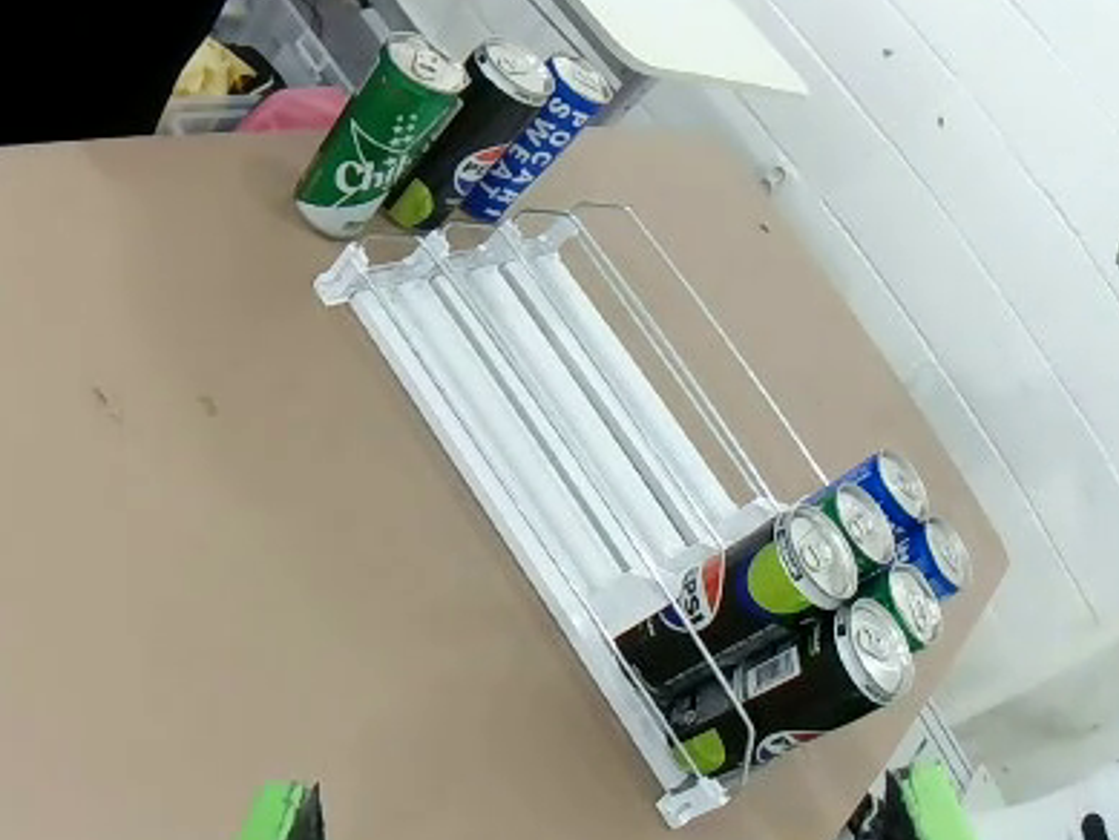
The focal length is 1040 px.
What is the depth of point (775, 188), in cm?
205.4
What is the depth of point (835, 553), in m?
0.496
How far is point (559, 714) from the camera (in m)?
0.543
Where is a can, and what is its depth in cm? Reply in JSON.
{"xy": [407, 102], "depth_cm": 55.2}
